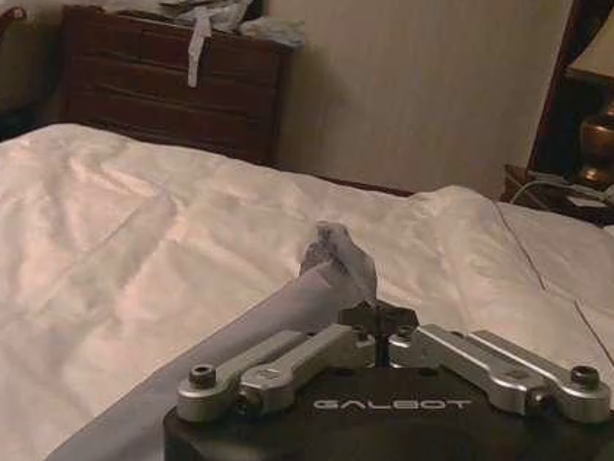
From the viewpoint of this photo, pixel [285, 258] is 109 cm away.
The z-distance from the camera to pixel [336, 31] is 339 cm.
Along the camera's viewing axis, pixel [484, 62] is 342 cm out.
